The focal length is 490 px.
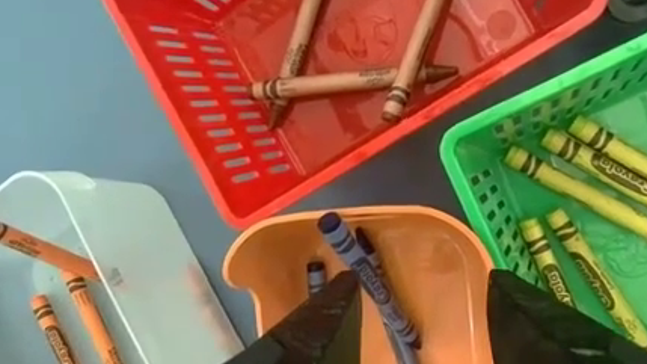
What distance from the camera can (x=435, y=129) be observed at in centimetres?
21.8

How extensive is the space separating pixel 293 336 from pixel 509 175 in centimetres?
16.0

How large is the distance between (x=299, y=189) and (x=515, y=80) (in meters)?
0.10

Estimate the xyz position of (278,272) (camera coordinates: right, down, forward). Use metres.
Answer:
(-0.019, 0.040, 0.219)

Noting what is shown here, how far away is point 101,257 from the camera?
0.668ft

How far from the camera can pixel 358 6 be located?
22.3cm

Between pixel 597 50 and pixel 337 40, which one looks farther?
pixel 337 40

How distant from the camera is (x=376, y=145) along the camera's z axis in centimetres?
16.8

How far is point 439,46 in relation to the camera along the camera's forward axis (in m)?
0.21

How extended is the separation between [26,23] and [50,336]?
6.82 inches

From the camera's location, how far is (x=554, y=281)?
192 mm

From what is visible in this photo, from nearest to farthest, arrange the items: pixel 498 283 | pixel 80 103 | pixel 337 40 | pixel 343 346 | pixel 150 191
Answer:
pixel 343 346 < pixel 498 283 < pixel 337 40 < pixel 150 191 < pixel 80 103

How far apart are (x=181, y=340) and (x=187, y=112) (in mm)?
98

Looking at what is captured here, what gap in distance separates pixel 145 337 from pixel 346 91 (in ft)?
0.43

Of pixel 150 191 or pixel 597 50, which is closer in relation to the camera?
pixel 597 50

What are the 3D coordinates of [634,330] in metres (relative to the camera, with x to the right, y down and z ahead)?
(0.127, 0.060, 0.183)

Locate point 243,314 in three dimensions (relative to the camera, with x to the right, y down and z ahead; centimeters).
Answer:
(-4.1, 6.9, 25.7)

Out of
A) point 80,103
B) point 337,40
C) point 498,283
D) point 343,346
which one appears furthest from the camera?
point 80,103

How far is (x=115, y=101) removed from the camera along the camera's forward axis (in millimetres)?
276

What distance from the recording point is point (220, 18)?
242 mm

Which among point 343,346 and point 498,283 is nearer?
point 343,346

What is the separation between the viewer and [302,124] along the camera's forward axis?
236 mm

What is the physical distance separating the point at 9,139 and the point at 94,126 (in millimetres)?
60
